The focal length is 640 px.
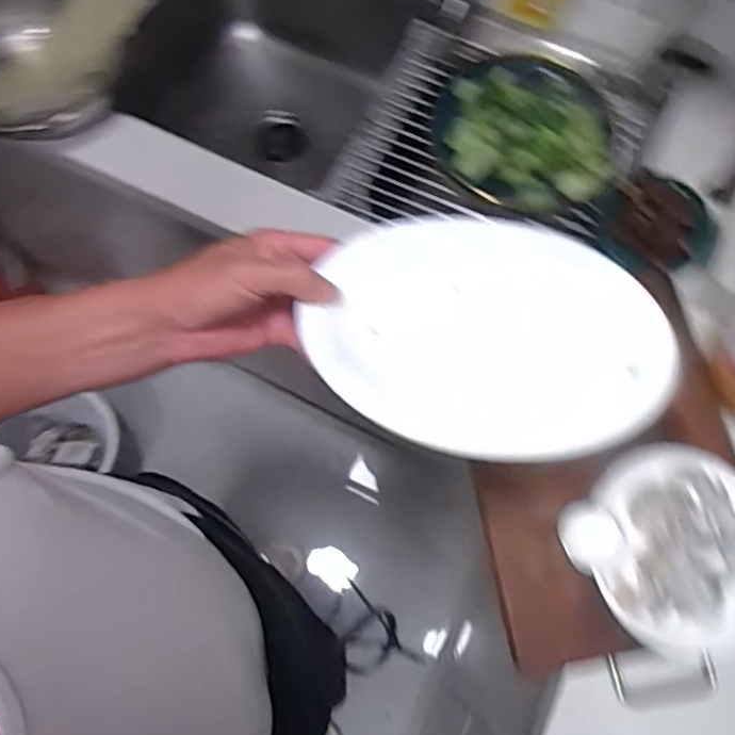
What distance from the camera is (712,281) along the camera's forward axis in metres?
0.758

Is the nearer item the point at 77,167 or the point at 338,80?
the point at 77,167

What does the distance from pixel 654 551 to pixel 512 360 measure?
0.314 m

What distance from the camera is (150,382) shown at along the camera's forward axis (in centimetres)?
145.2

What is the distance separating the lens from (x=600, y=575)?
0.618 metres

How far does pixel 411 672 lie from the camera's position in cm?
141.2

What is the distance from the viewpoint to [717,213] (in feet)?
2.690

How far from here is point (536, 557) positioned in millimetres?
632

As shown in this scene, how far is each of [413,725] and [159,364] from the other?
1.229 metres

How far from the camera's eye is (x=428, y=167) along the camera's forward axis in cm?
87.5

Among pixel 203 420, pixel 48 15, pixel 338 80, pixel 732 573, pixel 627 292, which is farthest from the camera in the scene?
pixel 203 420

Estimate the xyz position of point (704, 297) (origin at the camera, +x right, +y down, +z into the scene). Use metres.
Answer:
(0.409, -0.085, 0.774)

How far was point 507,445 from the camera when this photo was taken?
412 mm

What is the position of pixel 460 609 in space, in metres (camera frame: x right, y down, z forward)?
(0.213, 0.554, 1.462)

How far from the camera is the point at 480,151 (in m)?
0.831

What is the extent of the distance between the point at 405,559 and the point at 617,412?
4.074 ft

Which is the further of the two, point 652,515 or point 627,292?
point 652,515

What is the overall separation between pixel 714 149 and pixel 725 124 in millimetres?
36

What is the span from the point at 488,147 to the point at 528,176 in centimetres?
6.5

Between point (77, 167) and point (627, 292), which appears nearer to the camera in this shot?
point (627, 292)

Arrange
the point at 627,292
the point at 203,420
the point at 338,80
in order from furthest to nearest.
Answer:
1. the point at 203,420
2. the point at 338,80
3. the point at 627,292

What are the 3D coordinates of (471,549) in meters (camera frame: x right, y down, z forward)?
(0.242, 0.424, 1.492)

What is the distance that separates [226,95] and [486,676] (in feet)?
4.217
